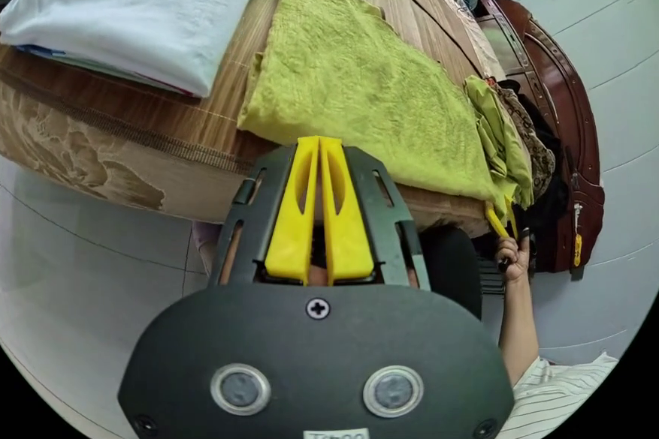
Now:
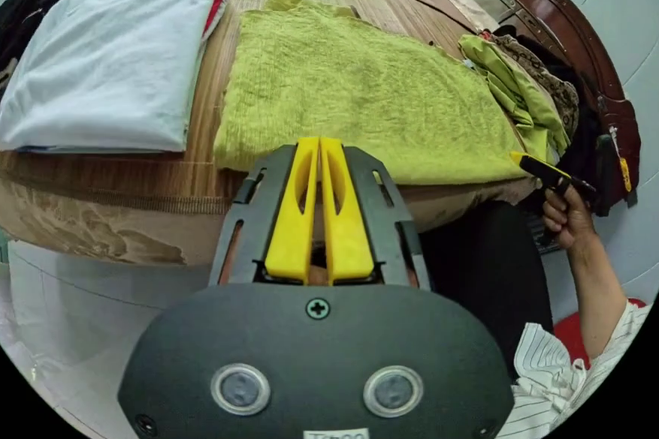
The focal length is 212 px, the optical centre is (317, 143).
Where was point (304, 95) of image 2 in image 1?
[328, 80]
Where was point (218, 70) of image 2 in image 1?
[252, 30]
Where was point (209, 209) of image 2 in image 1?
[212, 162]
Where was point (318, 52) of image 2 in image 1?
[345, 43]
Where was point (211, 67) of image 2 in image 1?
[247, 24]
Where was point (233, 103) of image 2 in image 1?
[272, 70]
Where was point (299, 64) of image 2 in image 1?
[328, 50]
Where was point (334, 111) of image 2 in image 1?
[349, 101]
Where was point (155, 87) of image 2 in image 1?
[197, 25]
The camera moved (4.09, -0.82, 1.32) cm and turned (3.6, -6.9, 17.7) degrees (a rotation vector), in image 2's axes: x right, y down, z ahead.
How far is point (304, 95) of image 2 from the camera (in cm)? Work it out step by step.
Match in image 1: (328, 80)
Lens distortion: small
With the camera's turn undone = (328, 80) rotated by (-3.6, 6.9, -17.7) degrees = (335, 89)
Disparity in x = 335 - 304 = 31 px
Pixels from centre = 335 - 317 = 18 px
Depth = (focal length * move right - pixels from centre * move ahead) / disparity = (212 * 4.09 - 18 * 1.32) / 31 = (867.08 - 23.76) / 31 = 843.32 / 31 = 27.2 cm
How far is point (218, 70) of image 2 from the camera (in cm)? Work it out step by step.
Match in image 1: (252, 30)
Lens distortion: too large to triangulate
Depth ~ 27.0 cm
